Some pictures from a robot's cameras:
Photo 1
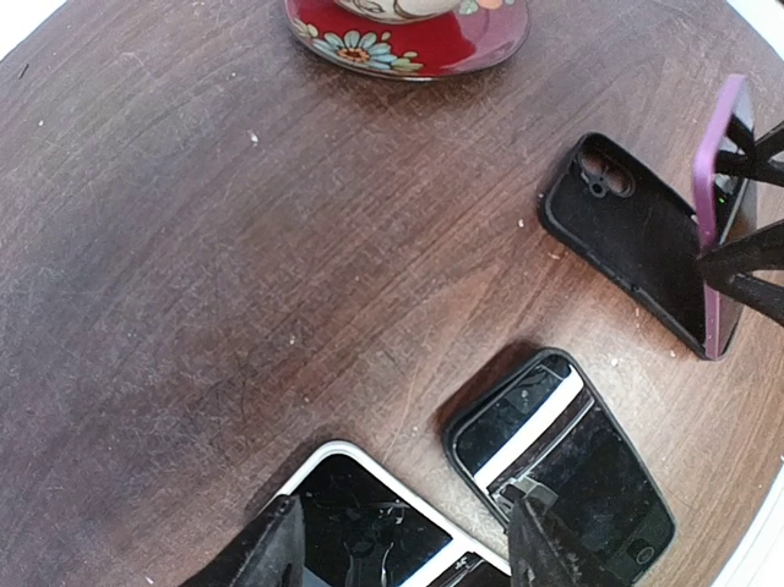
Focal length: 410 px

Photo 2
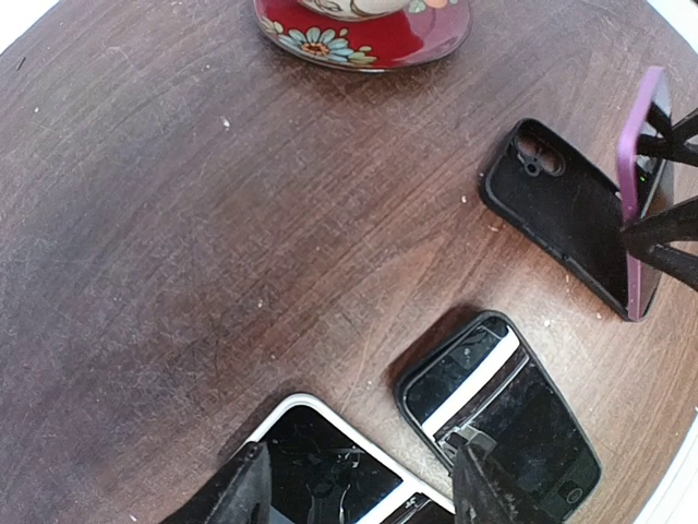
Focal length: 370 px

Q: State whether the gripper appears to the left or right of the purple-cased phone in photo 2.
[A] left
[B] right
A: A
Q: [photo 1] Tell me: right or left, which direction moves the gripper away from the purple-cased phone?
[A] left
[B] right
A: A
